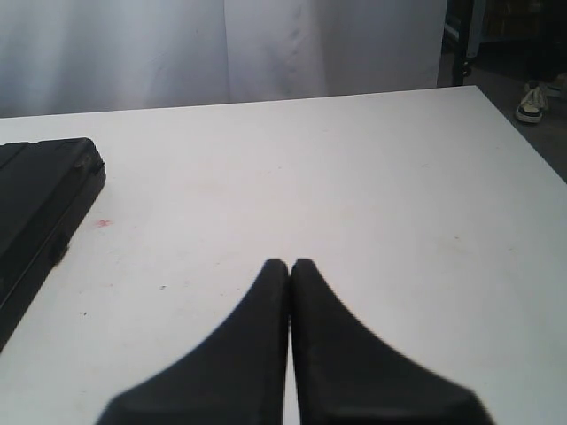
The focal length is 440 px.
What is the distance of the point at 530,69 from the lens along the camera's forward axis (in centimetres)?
229.8

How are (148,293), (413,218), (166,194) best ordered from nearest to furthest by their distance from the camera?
(148,293) < (413,218) < (166,194)

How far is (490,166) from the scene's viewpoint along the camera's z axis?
1.575 ft

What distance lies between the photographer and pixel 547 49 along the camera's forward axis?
2.074m

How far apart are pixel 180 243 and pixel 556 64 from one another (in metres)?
2.196

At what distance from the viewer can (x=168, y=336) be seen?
0.325 m

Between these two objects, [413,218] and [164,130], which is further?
[164,130]

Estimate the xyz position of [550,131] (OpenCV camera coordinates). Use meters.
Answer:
(1.126, -0.265, 1.854)

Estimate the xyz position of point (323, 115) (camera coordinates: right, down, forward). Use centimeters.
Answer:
(5.8, -11.2, 61.7)

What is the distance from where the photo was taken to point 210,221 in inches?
17.17

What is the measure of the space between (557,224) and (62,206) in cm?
45.4

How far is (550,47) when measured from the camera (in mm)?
2037

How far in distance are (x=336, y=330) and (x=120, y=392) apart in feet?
0.866

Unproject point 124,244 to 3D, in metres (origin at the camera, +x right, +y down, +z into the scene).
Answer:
(-0.151, 0.048, 0.417)

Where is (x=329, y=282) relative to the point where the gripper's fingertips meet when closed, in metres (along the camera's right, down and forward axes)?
(0.036, 0.039, 0.238)

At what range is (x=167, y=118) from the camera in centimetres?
64.8

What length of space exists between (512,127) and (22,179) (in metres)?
0.550

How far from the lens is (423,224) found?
1.345 ft

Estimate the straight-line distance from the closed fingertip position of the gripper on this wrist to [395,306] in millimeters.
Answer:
235

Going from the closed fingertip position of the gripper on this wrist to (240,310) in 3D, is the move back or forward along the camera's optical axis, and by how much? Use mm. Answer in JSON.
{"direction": "back", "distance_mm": 32}

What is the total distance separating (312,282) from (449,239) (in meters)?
0.323

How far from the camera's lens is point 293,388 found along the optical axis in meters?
0.286

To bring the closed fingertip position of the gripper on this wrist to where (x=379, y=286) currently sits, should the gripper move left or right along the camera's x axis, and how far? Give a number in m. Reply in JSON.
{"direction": "right", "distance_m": 0.076}

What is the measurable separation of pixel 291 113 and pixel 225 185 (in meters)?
0.194

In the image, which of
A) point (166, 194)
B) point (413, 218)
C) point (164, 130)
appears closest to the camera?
point (413, 218)

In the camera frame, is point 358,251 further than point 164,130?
No
